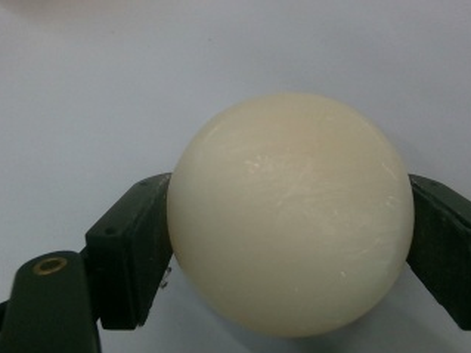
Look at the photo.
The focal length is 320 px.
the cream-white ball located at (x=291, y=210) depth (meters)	0.075
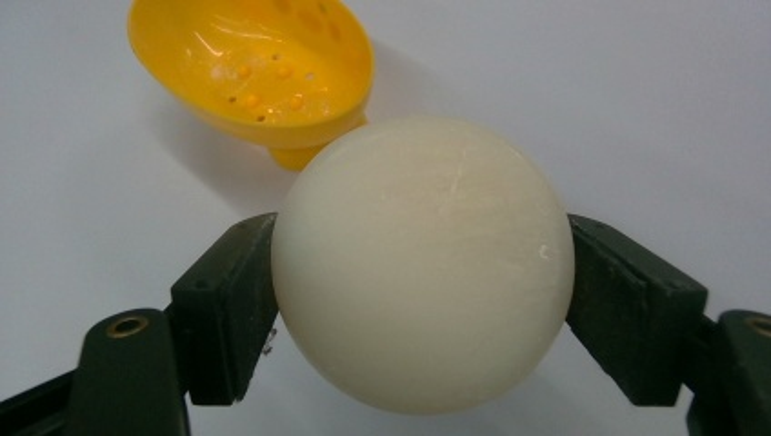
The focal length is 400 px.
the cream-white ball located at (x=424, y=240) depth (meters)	0.078
